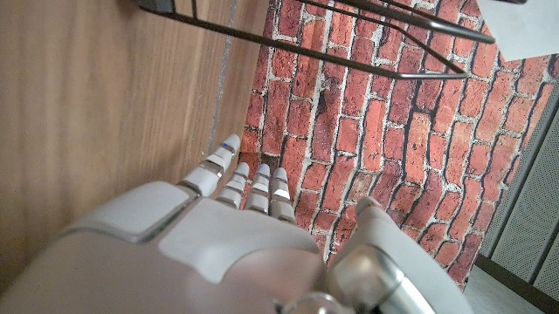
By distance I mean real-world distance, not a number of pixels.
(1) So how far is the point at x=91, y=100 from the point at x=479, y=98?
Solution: approximately 31.7 inches
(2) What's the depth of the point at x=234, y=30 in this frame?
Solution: approximately 4.0 inches
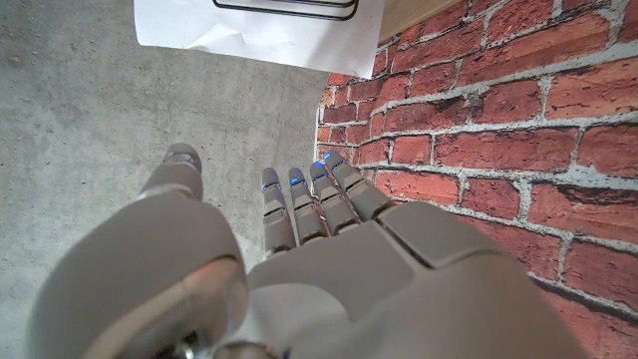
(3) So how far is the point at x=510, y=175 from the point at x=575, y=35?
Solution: approximately 7.1 inches
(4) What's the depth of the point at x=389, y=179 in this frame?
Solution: approximately 21.3 inches
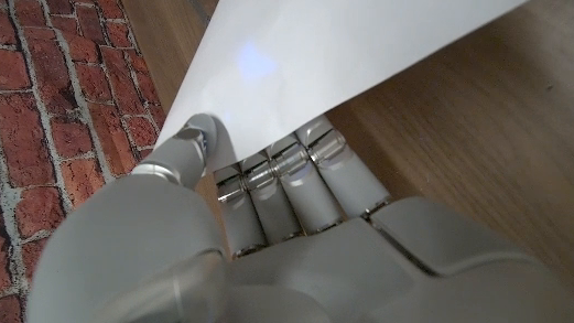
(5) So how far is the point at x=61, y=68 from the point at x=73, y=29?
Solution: approximately 9.9 inches
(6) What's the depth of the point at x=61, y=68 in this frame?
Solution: approximately 19.0 inches
